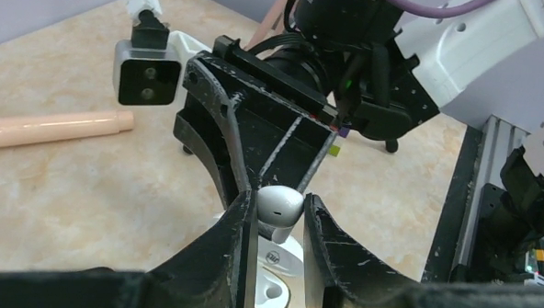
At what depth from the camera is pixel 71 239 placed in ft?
1.394

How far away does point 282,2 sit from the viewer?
48.8 centimetres

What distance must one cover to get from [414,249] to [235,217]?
0.453m

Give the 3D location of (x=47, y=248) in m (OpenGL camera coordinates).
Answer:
(-0.233, -0.098, -0.412)

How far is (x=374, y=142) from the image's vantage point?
0.646 meters

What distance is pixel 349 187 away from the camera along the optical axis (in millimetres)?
564

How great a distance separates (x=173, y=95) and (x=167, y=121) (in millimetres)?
295

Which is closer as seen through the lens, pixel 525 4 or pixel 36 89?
pixel 525 4

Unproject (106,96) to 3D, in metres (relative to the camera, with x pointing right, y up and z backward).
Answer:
(-0.245, 0.084, -0.588)

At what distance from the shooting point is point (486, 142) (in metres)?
0.713

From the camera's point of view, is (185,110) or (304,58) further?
(304,58)

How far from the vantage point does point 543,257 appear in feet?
1.782

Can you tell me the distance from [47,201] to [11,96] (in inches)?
7.73

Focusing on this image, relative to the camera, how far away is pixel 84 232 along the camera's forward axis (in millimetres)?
434

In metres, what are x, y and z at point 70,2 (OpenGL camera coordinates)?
(-0.356, 0.268, -0.701)

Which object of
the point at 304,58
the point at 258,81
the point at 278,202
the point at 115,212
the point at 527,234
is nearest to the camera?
the point at 278,202

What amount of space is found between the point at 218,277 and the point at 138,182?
44.7 centimetres

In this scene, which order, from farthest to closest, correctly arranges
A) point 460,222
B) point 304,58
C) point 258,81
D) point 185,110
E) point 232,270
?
point 460,222 → point 304,58 → point 185,110 → point 258,81 → point 232,270

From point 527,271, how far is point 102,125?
1.925ft

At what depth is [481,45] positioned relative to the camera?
303 millimetres

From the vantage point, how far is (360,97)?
1.020 ft

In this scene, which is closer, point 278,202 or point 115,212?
point 278,202
